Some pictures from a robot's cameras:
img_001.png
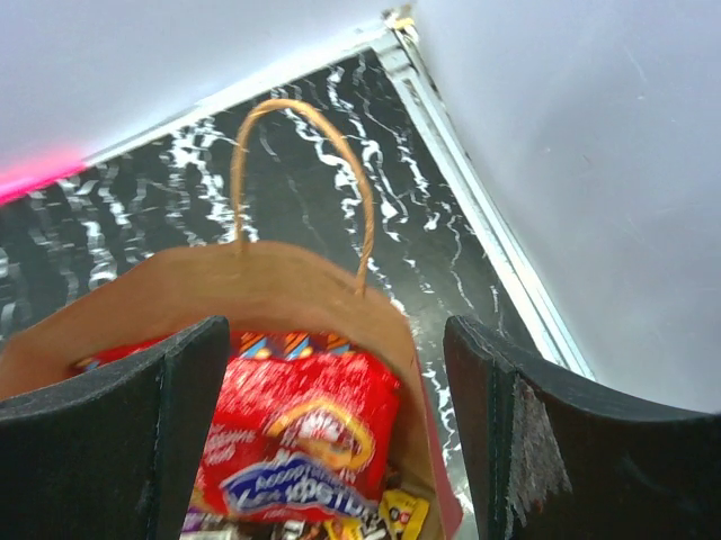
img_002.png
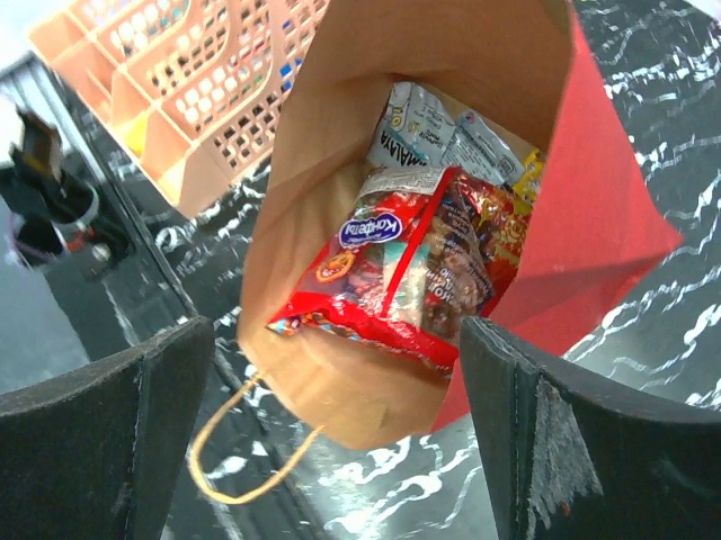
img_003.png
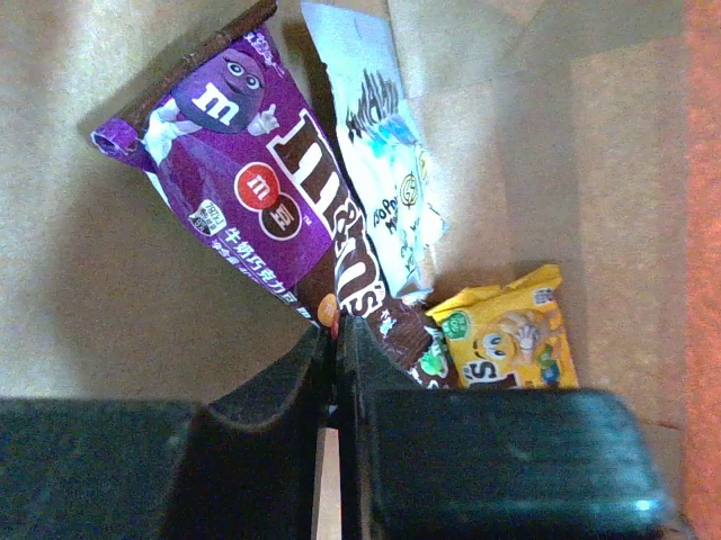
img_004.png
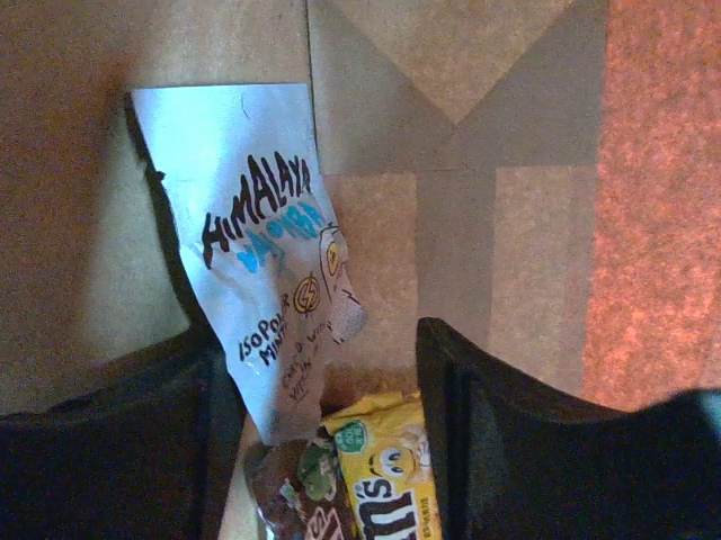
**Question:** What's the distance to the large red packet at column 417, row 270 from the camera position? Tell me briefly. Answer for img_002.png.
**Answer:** Depth: 34.5 cm.

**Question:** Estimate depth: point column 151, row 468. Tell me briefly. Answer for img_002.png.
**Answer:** Its depth is about 10.2 cm.

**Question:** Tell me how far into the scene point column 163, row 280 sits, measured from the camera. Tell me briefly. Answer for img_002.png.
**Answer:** 51.7 cm from the camera.

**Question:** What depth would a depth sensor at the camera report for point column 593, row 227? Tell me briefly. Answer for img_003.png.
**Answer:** Point column 593, row 227 sits about 19.6 cm away.

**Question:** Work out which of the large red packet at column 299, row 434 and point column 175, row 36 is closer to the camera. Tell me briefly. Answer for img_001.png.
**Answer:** The large red packet at column 299, row 434, I think.

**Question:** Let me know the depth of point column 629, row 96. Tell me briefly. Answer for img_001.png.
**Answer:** About 26.7 cm from the camera.

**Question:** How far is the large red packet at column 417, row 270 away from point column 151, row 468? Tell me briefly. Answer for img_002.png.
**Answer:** 26.4 cm or so.

